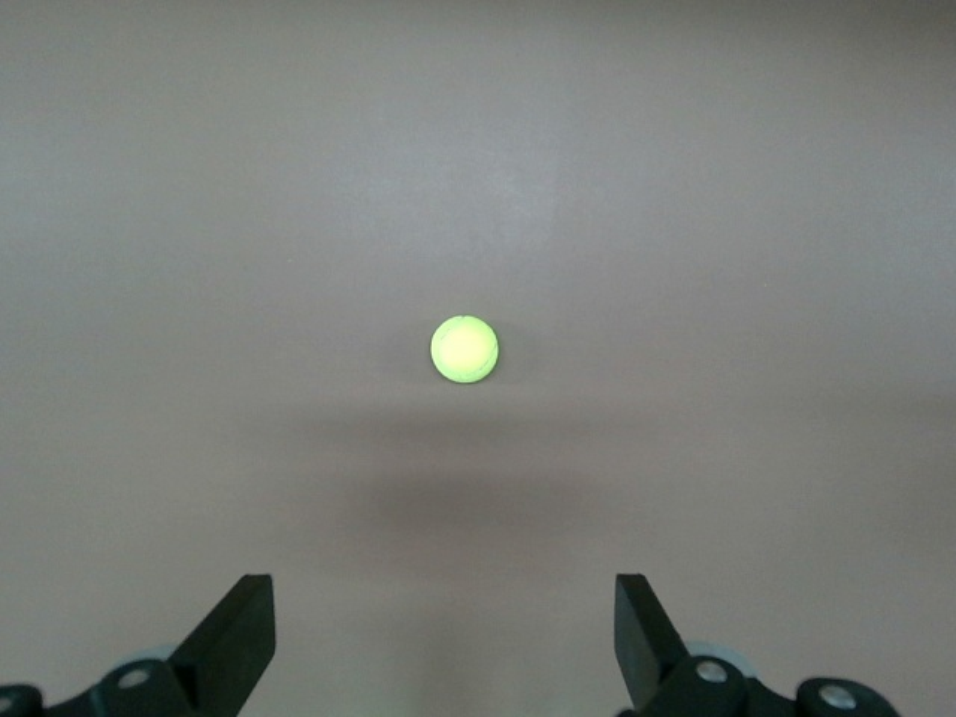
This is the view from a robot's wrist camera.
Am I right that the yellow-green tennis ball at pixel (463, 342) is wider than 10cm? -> No.
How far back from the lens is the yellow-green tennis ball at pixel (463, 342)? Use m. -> About 0.552m.
